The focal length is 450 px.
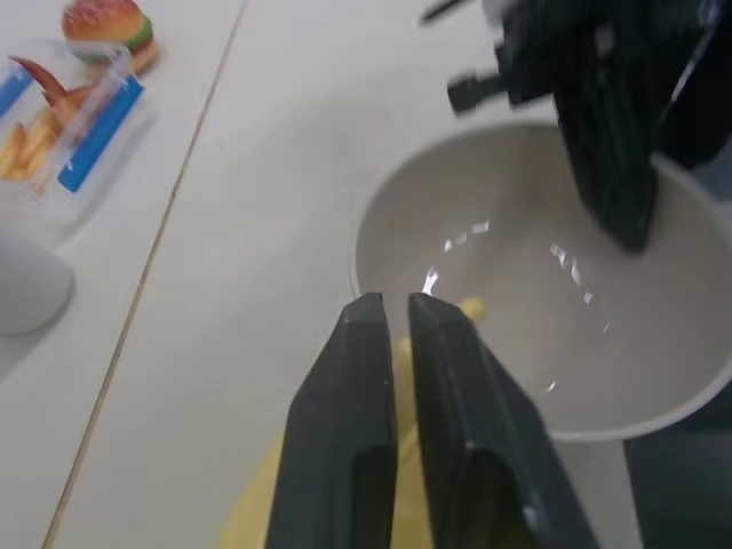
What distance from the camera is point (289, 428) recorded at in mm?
62

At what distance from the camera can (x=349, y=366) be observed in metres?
0.066

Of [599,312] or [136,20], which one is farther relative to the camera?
[136,20]

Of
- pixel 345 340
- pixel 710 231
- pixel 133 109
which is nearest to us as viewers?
pixel 345 340

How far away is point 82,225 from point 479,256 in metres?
0.384

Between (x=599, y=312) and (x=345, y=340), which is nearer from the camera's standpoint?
(x=345, y=340)

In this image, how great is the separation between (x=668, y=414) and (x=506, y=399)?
9.7 cm

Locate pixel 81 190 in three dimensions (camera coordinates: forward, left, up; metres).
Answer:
(0.427, 0.269, 0.081)

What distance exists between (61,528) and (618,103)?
39.5 cm

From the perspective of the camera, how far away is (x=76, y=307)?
38.5 cm

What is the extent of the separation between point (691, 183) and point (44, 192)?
49.0cm

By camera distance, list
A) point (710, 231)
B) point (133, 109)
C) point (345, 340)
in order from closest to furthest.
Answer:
point (345, 340) → point (710, 231) → point (133, 109)

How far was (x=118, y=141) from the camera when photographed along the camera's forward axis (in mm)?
462

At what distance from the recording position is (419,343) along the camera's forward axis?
0.261ft

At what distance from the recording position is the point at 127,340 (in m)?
0.360

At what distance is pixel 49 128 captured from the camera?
1.608ft

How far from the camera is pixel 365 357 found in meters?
0.068

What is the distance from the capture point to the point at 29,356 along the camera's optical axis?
36.9cm

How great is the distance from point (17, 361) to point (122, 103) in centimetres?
26.3

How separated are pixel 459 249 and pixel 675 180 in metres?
0.091

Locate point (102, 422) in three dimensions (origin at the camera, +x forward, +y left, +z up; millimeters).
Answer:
(327, 191, -108)

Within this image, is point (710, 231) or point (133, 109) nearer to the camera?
point (710, 231)

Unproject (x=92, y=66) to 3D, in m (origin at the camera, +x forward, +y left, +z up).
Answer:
(0.514, 0.312, 0.240)
